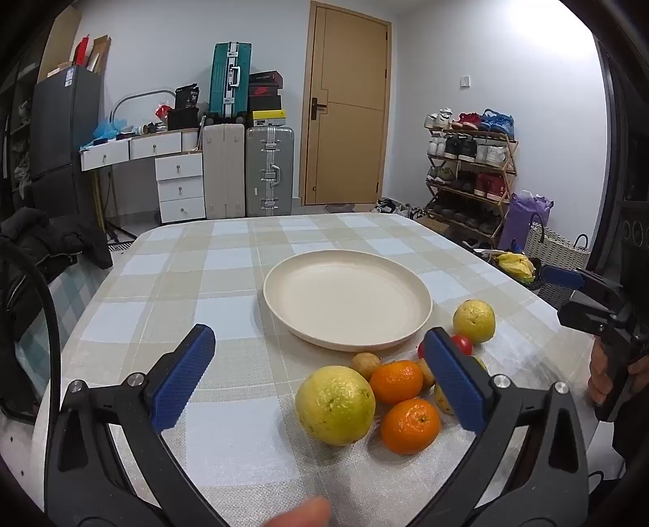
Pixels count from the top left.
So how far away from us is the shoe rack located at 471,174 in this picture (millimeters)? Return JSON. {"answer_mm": 1465}
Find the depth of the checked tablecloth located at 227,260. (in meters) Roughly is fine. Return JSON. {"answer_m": 0.39}
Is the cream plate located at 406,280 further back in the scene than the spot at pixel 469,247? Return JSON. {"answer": false}
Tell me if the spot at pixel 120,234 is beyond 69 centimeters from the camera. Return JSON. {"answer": true}
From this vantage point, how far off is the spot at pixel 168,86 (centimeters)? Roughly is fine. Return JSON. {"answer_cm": 155}
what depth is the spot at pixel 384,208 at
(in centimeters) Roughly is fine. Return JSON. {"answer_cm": 234}
